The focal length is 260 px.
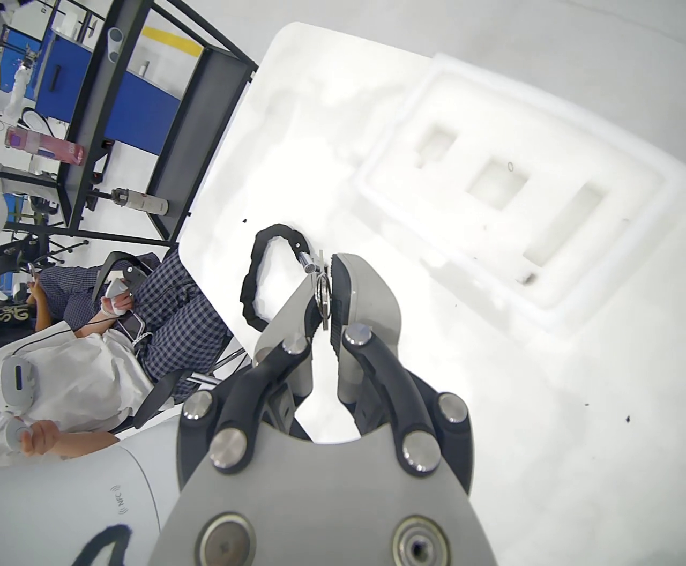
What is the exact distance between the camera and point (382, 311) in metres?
0.10

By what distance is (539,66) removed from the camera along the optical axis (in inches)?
29.36

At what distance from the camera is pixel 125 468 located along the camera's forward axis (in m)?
0.34

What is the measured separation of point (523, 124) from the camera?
0.27 meters

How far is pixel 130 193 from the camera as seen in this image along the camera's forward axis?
101.5cm

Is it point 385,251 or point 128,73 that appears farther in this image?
point 128,73

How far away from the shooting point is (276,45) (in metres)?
0.51

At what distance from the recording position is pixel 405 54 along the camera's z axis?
37.1 cm

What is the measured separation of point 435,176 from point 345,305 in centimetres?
28.8

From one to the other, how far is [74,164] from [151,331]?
668mm

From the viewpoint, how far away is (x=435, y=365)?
346 millimetres

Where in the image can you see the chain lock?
[256,278]

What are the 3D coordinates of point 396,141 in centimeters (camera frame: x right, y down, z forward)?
(8.4, -18.2, 34.6)

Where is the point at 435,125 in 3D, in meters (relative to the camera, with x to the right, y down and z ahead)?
(0.130, -0.192, 0.321)

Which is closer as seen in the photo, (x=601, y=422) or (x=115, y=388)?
(x=601, y=422)

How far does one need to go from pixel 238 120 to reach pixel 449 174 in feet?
1.61

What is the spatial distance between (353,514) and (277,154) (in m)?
0.55

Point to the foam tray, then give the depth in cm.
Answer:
(537, 213), 26.7 cm

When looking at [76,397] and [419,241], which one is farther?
[76,397]
